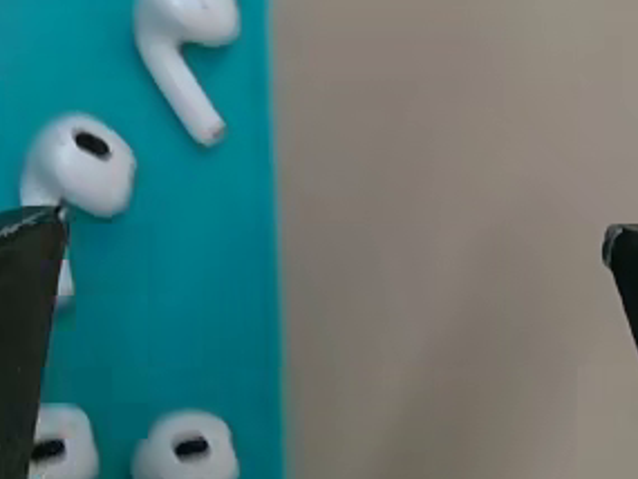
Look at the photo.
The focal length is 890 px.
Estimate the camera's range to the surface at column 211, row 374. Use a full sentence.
The surface at column 211, row 374 appears at a camera distance of 6.3 inches.
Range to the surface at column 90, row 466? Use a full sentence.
In camera coordinates, the surface at column 90, row 466 has a depth of 5.8 inches.
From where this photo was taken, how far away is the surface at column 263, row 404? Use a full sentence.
The camera is separated from the surface at column 263, row 404 by 6.4 inches.
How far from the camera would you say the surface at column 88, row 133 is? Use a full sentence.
The camera sees the surface at column 88, row 133 at a depth of 5.6 inches.
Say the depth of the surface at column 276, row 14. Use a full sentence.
Along the camera's viewing axis, the surface at column 276, row 14 is 6.4 inches out.
